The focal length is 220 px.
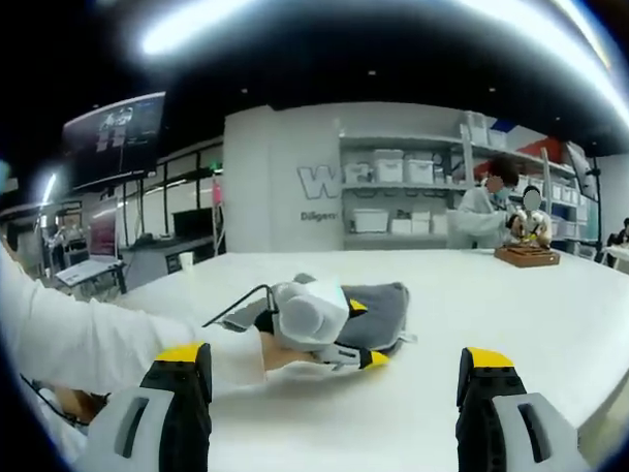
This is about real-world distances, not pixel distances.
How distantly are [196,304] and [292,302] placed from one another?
1.669 ft

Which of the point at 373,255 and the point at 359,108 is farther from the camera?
the point at 359,108

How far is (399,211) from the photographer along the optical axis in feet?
8.996

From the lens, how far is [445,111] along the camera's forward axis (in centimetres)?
243.7

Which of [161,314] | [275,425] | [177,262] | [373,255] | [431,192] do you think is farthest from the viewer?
[431,192]

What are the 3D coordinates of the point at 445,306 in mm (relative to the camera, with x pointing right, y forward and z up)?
(323, 451, -171)

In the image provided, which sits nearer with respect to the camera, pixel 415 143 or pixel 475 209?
pixel 475 209

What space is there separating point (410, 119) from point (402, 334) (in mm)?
3097

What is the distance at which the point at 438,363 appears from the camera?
0.262 meters

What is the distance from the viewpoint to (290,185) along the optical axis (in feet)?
9.670

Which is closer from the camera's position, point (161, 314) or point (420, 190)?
point (161, 314)

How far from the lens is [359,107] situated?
2676 millimetres

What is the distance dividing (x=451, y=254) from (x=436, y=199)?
1962 millimetres

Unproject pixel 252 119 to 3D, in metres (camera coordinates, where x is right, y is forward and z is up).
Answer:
(-0.922, 2.784, 1.709)

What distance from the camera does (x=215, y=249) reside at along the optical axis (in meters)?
2.861

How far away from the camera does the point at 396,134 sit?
2061 millimetres

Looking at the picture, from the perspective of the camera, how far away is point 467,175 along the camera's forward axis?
6.320 feet

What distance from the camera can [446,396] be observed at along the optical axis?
0.620ft

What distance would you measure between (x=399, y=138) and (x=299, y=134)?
140.6 centimetres

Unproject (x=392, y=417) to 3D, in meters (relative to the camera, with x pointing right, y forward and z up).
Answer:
(0.089, 0.179, -0.214)

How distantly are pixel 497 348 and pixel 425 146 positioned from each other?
8.770 feet

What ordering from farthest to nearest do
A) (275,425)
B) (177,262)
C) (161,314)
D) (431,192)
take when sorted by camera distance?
(431,192) > (177,262) > (161,314) > (275,425)

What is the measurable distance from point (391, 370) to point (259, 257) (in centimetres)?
102.6
